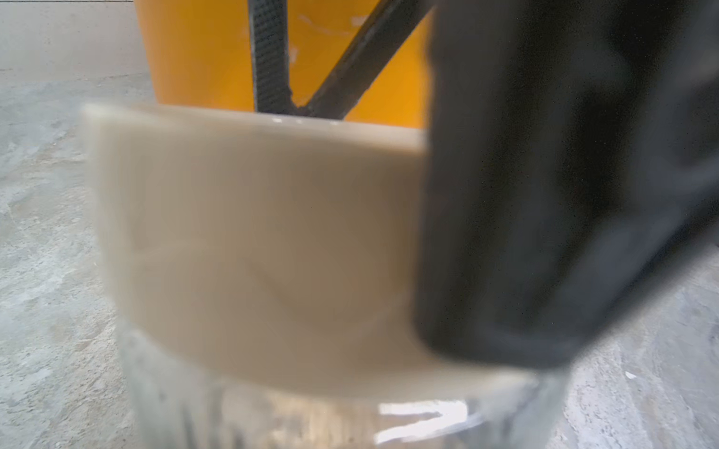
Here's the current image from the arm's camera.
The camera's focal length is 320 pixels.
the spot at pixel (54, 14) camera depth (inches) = 14.6
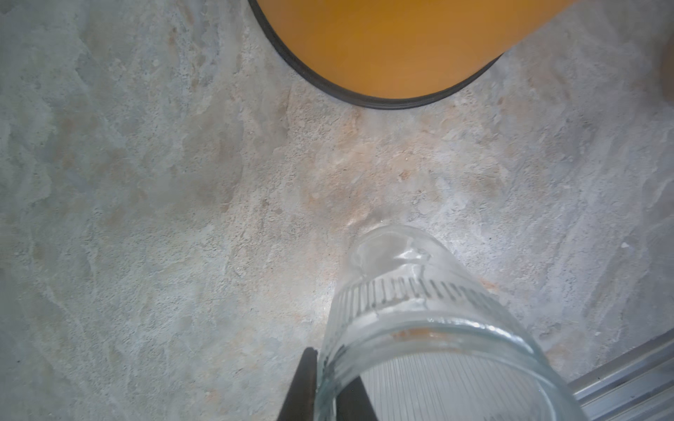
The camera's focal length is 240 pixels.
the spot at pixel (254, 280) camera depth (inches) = 8.1
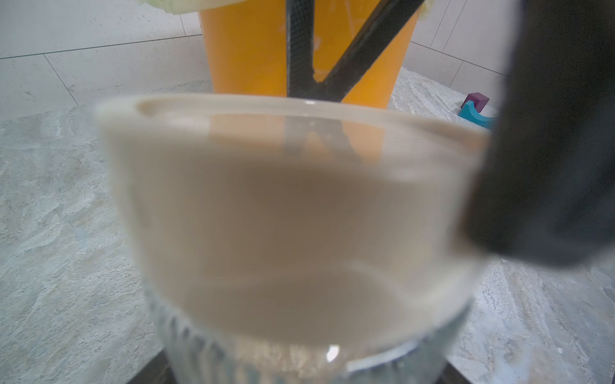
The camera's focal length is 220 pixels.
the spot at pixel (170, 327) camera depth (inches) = 2.9
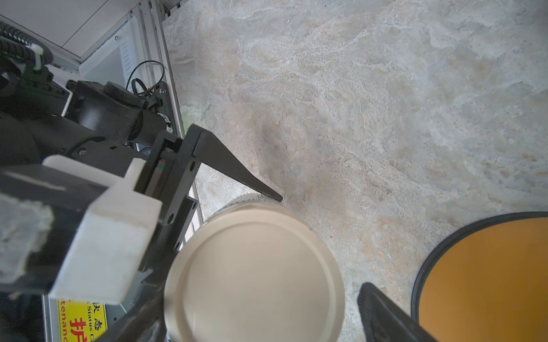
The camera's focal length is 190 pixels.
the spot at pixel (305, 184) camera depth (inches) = 11.8
